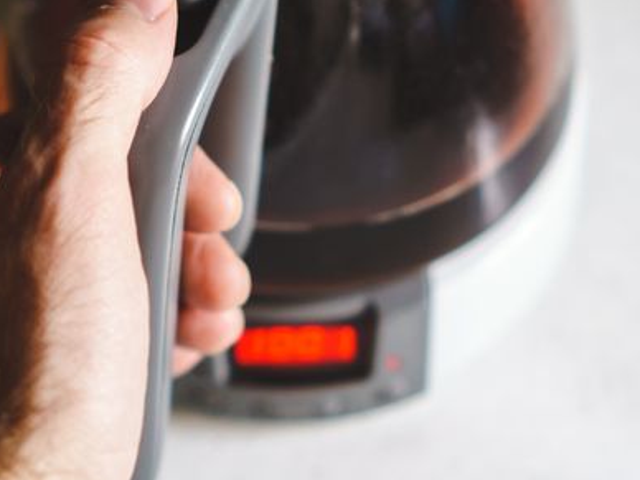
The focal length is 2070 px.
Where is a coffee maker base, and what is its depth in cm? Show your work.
Pixel: (398, 317)
Edge pixels: (213, 413), (576, 205)
Size in the image = √((576 − 213)² + (413 − 205)²) = 418 px
True size ≈ 12.6 cm
Depth = focal length × true size ÷ size in the image = 2070 × 12.6 ÷ 418 = 62.4 cm
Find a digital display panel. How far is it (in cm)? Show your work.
Pixel: (304, 352)
Edge pixels: (231, 358), (371, 343)
Size in the image = √((371 − 231)² + (358 − 343)²) = 141 px
True size ≈ 4.2 cm
Depth = focal length × true size ÷ size in the image = 2070 × 4.2 ÷ 141 = 61.7 cm
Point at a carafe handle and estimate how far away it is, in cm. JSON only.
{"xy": [190, 109], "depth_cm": 48.0}
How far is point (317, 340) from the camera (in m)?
0.611
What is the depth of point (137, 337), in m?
0.496
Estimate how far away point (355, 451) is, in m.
0.627
